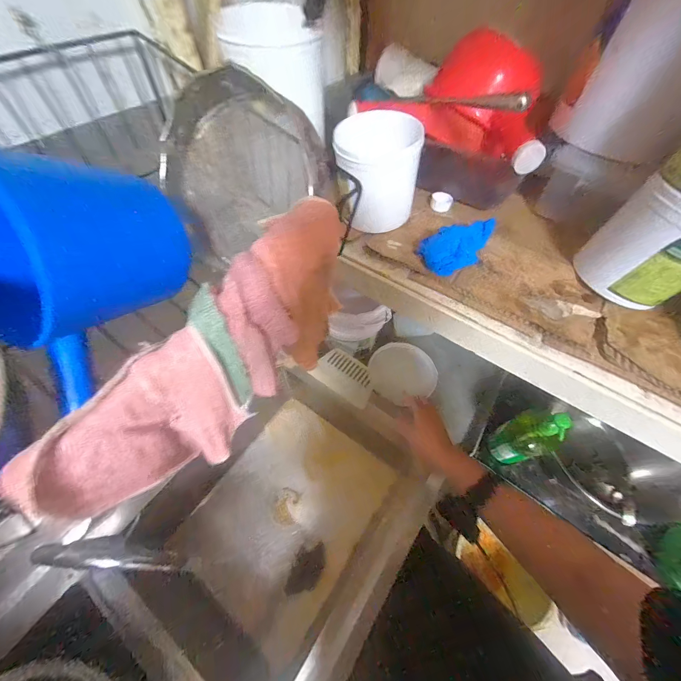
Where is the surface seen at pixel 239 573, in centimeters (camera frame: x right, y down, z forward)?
(-24.4, 56.4, 69.7)

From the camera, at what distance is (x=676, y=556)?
0.61 m

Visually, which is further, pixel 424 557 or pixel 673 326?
pixel 424 557

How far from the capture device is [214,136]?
1.041 feet

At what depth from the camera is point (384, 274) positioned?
0.42 meters

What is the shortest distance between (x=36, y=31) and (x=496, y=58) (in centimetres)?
53.9

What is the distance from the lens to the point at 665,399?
12.54 inches

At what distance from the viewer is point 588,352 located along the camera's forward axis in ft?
1.14

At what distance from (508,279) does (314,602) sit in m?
0.80

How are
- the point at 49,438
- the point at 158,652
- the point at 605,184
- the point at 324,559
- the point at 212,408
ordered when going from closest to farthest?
the point at 49,438, the point at 212,408, the point at 605,184, the point at 158,652, the point at 324,559

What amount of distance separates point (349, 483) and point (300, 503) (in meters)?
0.15

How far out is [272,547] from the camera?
0.73 meters

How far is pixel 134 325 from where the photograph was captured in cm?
29.3

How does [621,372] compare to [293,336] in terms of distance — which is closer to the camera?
[293,336]

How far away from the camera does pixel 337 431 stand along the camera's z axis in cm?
89.8

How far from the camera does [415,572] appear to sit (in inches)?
21.13

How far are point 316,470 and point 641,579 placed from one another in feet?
2.52

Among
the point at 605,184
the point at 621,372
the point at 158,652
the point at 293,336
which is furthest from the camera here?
the point at 158,652

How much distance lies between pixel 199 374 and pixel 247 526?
29.09 inches

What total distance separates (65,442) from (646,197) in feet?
1.82

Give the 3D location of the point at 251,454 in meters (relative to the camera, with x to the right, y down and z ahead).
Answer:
(-0.260, 0.331, 0.838)

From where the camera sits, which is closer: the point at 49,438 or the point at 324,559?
the point at 49,438

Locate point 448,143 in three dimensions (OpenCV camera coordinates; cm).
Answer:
(17.3, -31.5, 45.9)
